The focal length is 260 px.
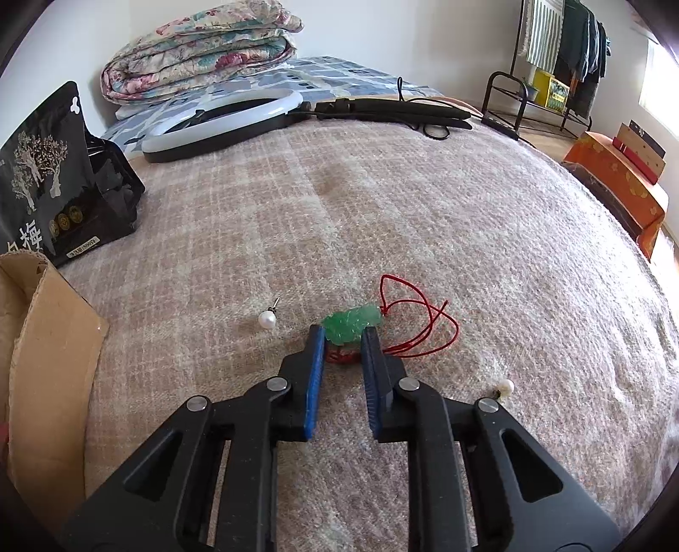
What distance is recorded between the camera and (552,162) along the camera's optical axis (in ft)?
0.89

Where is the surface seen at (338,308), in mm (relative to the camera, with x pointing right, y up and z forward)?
(-1, -20, 130)

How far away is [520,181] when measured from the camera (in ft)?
0.72

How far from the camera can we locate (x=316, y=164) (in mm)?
220

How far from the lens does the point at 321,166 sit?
218mm

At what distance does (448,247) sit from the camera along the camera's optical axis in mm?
157

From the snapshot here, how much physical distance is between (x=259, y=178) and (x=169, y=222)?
85 millimetres

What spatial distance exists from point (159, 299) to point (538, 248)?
10.43 inches

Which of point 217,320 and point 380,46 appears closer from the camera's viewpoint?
point 217,320

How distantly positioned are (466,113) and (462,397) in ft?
1.15

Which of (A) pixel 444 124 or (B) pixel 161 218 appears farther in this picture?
(A) pixel 444 124

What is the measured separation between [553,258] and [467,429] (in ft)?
0.55

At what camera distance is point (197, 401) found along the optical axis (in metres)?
0.06

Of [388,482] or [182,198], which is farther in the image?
[182,198]

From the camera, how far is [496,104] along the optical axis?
1.51m

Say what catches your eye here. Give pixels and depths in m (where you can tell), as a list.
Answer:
- cardboard box (47, 365)
- red cord (418, 319)
- green jade pendant (350, 324): 0.119 m
- pearl stud earring (267, 319): 0.125 m
- clothes rack (523, 104): 1.074 m
- orange-covered chest (615, 187)

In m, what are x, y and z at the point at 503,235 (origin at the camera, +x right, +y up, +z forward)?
(0.120, 0.024, 0.166)

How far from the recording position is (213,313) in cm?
12.7
